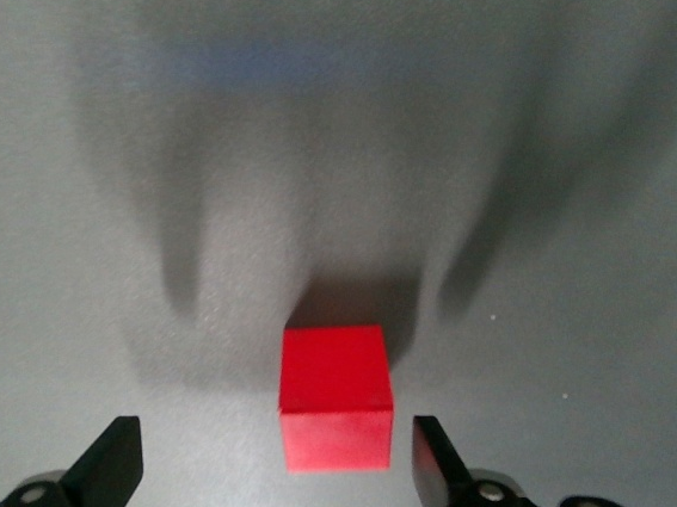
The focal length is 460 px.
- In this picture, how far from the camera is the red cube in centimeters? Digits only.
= 14.2
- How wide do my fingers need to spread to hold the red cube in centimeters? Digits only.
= 3.4
